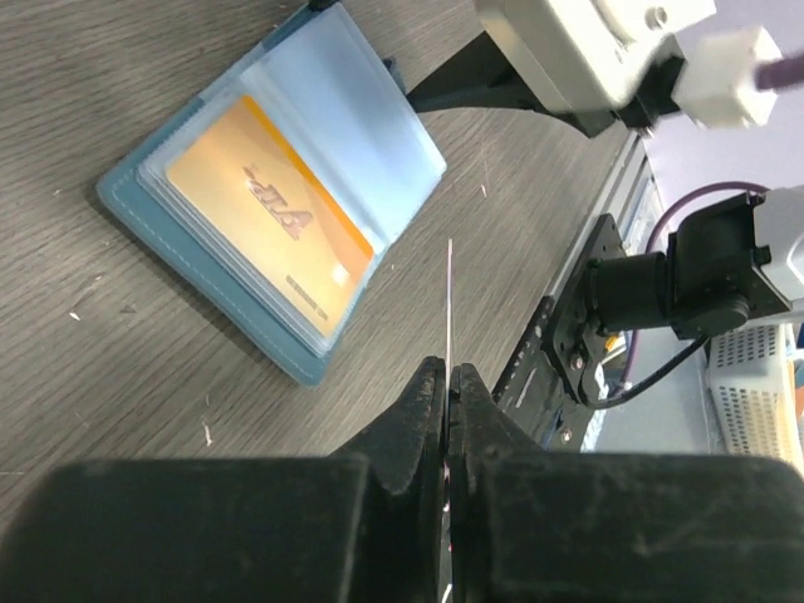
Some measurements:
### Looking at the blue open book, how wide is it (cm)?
9.6

